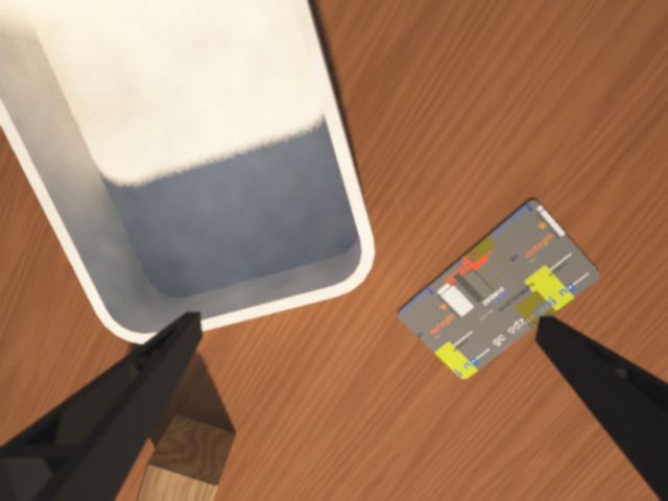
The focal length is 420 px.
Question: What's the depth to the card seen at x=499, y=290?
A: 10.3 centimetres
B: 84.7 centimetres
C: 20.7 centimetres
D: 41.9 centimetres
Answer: C: 20.7 centimetres

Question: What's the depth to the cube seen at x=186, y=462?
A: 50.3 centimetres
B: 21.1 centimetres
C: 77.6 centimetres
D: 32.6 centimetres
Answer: B: 21.1 centimetres

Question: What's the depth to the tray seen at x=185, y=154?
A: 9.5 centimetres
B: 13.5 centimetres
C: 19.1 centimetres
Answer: C: 19.1 centimetres

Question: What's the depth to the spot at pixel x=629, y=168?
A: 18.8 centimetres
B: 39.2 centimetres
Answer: A: 18.8 centimetres

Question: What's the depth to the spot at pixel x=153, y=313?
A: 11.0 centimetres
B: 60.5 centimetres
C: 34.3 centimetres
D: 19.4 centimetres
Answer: D: 19.4 centimetres

